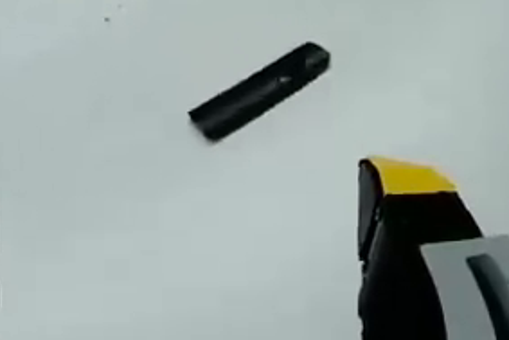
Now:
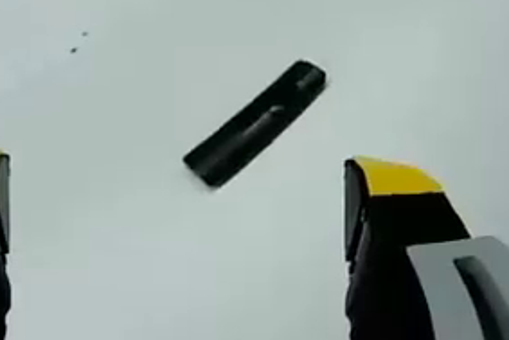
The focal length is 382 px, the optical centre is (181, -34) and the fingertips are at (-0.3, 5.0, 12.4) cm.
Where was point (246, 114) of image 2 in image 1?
[254, 80]
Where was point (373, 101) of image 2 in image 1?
[374, 86]
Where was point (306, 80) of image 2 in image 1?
[313, 58]
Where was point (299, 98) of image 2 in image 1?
[305, 72]
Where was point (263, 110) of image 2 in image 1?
[270, 79]
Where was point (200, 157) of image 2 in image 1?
[205, 113]
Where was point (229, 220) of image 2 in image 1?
[229, 177]
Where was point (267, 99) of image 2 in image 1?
[275, 70]
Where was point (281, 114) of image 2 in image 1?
[288, 84]
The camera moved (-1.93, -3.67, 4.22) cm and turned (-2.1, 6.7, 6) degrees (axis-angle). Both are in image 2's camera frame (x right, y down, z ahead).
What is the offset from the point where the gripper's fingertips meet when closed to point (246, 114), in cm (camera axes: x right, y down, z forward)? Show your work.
In image 1: (254, 80)
Lens distortion: noticeable, but triangulation still works here
Without the rotation = (254, 80) rotated by (2.1, -6.7, -6) degrees = (219, 57)
Disparity in y = 57 - 114 = -57 px
Pixels from centre = 57 - (-34) = 91 px
Depth = (focal length × move down - pixels from centre × move ahead) / disparity = (382 × (-3.67) - 91 × 4.22) / (-57) = (-1401.94 - 384.02) / (-57) = -1785.96 / (-57) = 31.3 cm
Right of the camera ≈ 5.7 cm
Down from the camera ≈ 12.9 cm
From the fingertips = (right, down, depth) - fingertips = (5.7, 12.9, 31.3) - (-0.3, 5.0, 12.4) = (6.0, 7.9, 18.9) cm
Between the fingers? no
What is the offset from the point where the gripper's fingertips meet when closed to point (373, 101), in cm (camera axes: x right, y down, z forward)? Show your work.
In image 1: (374, 86)
Lens distortion: too large to triangulate
Depth ≈ 29.4 cm
Right of the camera ≈ 17.1 cm
Down from the camera ≈ 12.0 cm
From the fingertips = (right, down, depth) - fingertips = (17.1, 12.0, 29.4) - (-0.3, 5.0, 12.4) = (17.4, 7.0, 17.0) cm
Between the fingers? no
